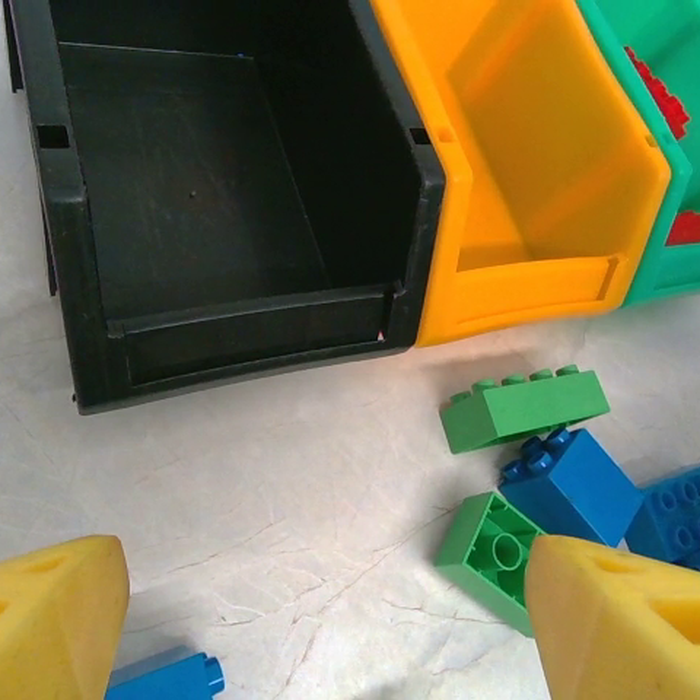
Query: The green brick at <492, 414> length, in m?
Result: Around 0.070 metres.
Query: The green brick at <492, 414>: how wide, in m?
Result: Around 0.025 metres.
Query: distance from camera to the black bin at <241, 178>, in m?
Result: Around 0.251 metres.
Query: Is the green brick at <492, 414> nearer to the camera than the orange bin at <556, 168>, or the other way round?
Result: The green brick.
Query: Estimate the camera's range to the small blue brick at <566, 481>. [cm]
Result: Around 22.1 centimetres.
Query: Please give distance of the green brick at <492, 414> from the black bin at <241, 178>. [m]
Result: Around 0.145 metres.
